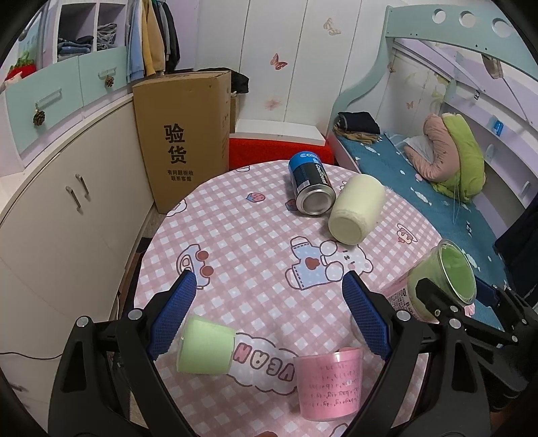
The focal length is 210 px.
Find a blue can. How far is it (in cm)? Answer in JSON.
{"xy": [312, 188], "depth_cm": 30.0}
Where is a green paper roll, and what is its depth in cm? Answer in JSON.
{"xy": [208, 343], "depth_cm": 13.7}
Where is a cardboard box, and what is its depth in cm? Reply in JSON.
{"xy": [182, 113], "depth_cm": 77.9}
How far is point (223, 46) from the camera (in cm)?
105.9
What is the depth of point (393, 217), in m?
0.365
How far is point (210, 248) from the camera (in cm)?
27.1
